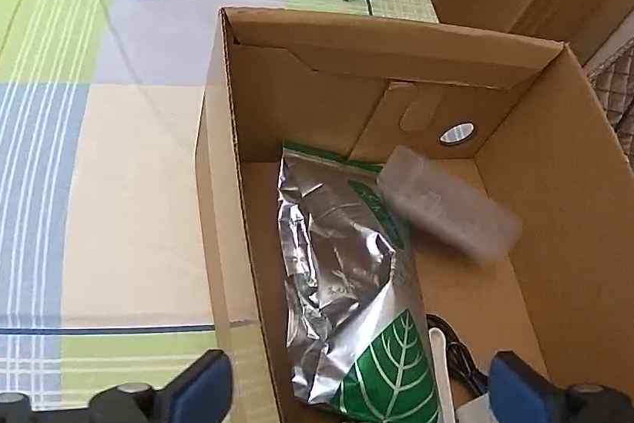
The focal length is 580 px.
How wide must the gripper open to fit around the silver tea pouch?
(1) 16 millimeters (2) 33 millimeters (3) 70 millimeters
Answer:
3
Work out how far the silver tea pouch is from the camera's viewpoint.
(1) 467 millimeters (2) 267 millimeters
Answer:
2
